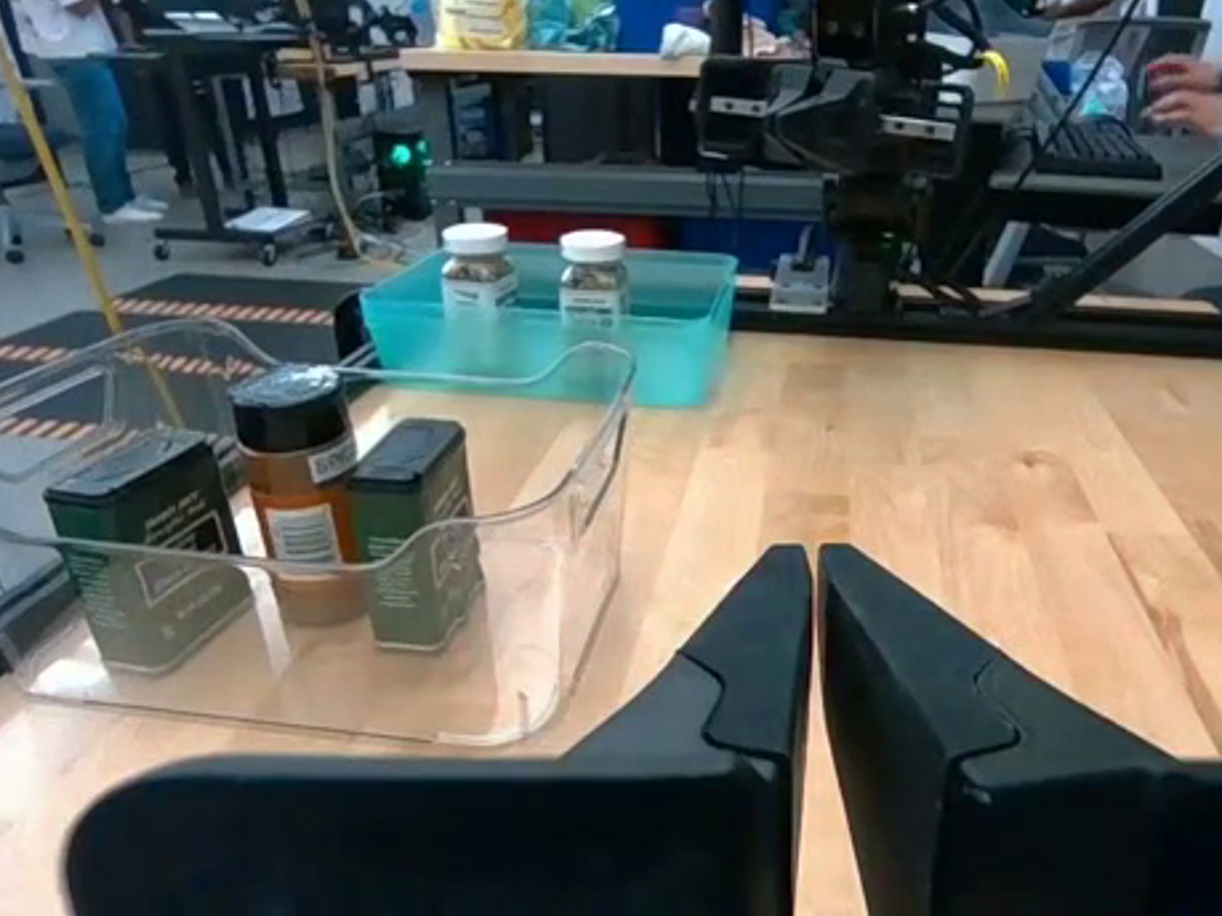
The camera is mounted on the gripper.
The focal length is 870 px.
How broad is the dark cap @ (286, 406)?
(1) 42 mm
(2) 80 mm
1
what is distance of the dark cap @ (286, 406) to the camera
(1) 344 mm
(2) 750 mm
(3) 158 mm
1
